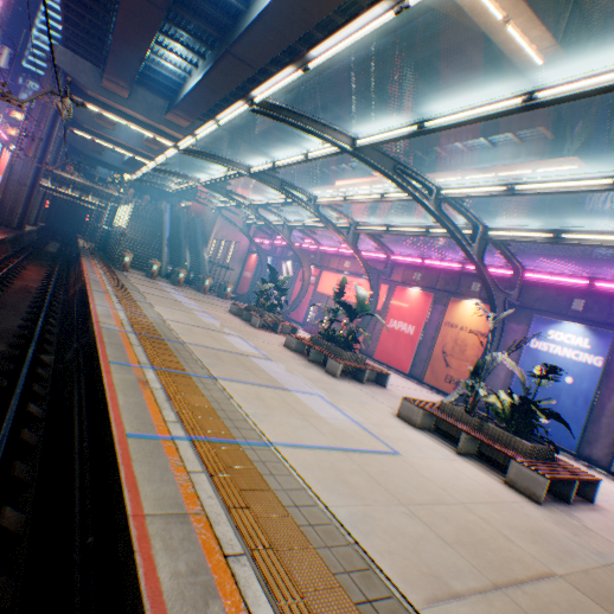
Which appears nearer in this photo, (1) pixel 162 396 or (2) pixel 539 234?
(1) pixel 162 396

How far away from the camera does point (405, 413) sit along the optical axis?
1120 centimetres

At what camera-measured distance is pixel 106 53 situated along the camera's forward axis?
25.2 meters

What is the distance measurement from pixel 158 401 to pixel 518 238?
1216 cm

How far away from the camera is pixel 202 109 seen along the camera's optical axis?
94.9ft

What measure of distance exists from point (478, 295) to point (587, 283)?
4622 millimetres

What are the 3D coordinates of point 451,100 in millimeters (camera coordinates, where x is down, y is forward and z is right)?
(-11578, 21184, 7944)

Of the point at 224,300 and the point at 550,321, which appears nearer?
the point at 550,321

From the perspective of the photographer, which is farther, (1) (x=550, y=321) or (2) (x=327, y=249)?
(2) (x=327, y=249)

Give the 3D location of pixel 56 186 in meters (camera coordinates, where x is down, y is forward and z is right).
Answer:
(-11.92, 35.14, -24.89)

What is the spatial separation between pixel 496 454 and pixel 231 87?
24.7m

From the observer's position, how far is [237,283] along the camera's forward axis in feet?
131

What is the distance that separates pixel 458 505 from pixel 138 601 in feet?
17.9

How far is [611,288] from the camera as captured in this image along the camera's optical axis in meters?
13.4

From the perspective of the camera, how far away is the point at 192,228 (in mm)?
40434

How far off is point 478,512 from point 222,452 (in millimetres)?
4444

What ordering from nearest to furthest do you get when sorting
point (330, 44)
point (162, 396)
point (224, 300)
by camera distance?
1. point (330, 44)
2. point (162, 396)
3. point (224, 300)

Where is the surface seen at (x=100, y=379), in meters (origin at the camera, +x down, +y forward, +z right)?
(1.38, 7.03, -3.96)

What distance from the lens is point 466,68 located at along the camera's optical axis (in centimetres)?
1877

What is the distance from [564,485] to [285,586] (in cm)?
817

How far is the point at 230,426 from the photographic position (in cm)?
666

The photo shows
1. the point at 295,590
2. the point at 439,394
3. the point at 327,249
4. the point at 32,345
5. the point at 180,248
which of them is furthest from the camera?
the point at 180,248

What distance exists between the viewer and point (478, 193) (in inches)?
441
